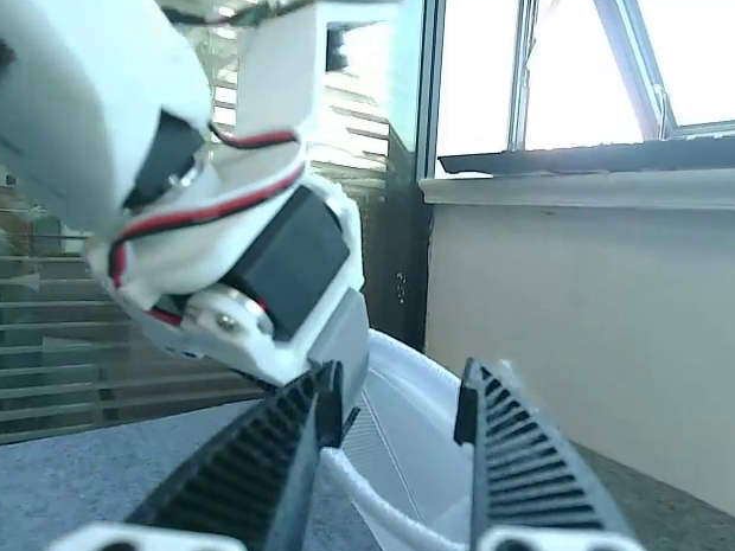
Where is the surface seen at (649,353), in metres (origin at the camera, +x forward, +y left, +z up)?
(0.490, -0.261, -0.073)

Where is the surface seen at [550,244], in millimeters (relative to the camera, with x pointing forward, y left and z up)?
(583, -202, 34)

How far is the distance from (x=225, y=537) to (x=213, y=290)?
55 millimetres

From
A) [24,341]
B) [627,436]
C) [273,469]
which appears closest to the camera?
[273,469]

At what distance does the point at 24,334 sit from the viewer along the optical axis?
59.4cm

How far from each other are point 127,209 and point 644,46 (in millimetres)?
1031

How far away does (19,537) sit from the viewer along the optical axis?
37.7cm

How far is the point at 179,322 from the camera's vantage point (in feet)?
0.413

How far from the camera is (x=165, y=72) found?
0.107 meters

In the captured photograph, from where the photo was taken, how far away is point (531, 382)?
2.021 ft

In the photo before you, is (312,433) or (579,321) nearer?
(312,433)

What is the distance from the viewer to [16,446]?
51.8 cm

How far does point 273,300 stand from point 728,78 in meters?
0.998

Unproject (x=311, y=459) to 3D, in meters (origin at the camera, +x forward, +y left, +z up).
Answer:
(0.103, 0.011, -0.035)

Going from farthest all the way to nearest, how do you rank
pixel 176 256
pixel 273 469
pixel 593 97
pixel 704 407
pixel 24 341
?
pixel 593 97, pixel 24 341, pixel 704 407, pixel 176 256, pixel 273 469

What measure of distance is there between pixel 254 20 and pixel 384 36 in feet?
2.116

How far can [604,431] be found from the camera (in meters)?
0.534

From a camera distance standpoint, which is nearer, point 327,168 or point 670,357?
point 670,357

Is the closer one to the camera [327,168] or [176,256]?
[176,256]

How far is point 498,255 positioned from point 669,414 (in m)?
0.257

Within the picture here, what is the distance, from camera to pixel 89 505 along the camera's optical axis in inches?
16.65

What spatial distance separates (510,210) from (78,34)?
0.586 m

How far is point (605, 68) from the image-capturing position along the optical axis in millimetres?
939
